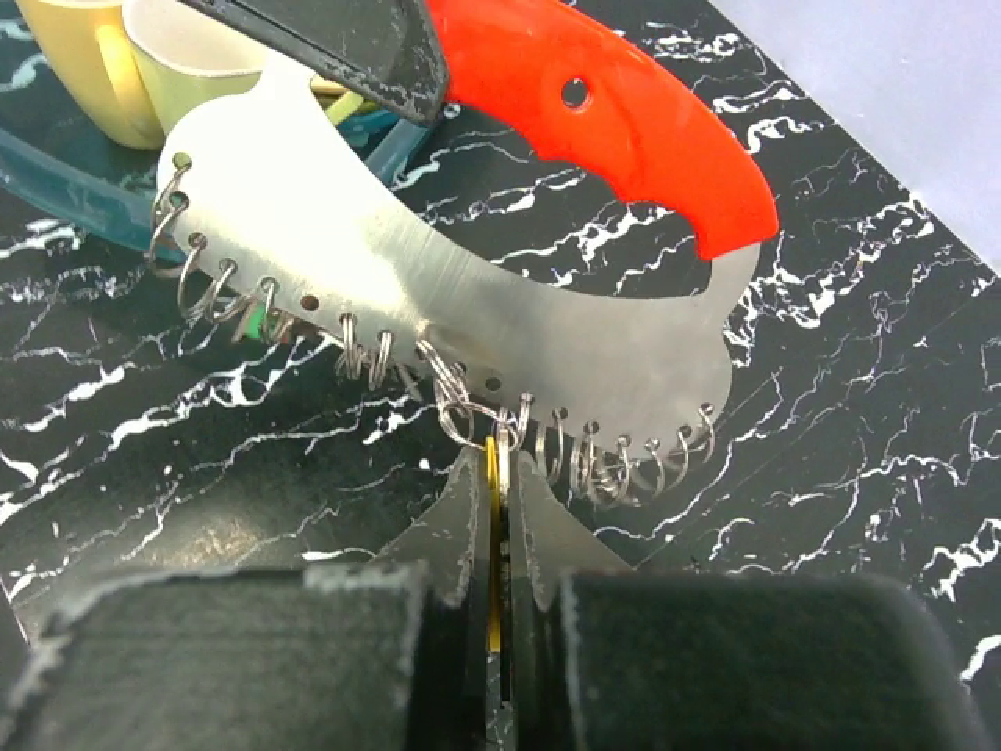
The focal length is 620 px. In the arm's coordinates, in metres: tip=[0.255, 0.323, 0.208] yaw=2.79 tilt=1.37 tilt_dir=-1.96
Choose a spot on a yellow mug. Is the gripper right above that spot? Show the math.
Yellow mug: pixel (82, 38)
Going straight down, the gripper lands at: (499, 461)
Offset right in the image ≈ -0.202 m
Offset up in the image ≈ 0.252 m
Image right, in the arm's axes = (cos(yaw), sin(yaw)) = (cos(2.79), sin(2.79)) = (-0.939, 0.344)
Image up, in the arm's axes = (-sin(yaw), cos(yaw)) = (-0.344, -0.939)
Move = offset right × image right + offset up × image up = -0.202 × (-0.939, 0.344) + 0.252 × (-0.344, -0.939) = (0.103, -0.306) m
New position = tip + move = (0.255, 0.323) + (0.103, -0.306) = (0.358, 0.017) m
Distance to move = √(0.103² + (-0.306)²) = 0.323 m
Lined up (within 0.02 m)? 0.323 ≥ 0.02, so no
